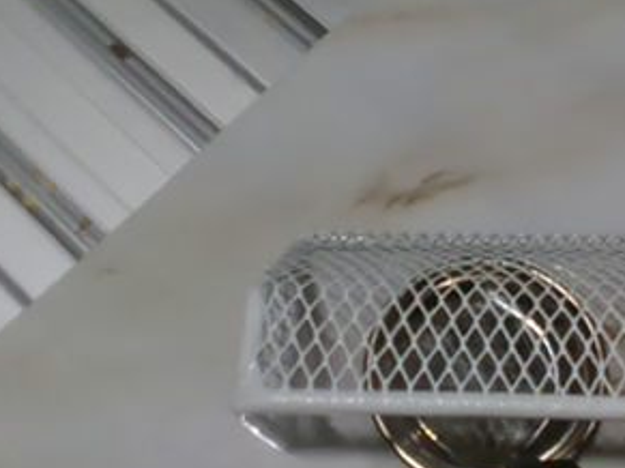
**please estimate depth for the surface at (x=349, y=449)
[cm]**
24.8 cm

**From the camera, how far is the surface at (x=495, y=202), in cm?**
26.8 cm

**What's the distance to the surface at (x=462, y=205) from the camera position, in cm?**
26.8 cm

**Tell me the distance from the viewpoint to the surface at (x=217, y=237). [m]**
0.274 m

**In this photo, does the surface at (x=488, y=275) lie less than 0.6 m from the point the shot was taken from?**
Yes

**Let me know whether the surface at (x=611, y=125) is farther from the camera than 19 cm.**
Yes

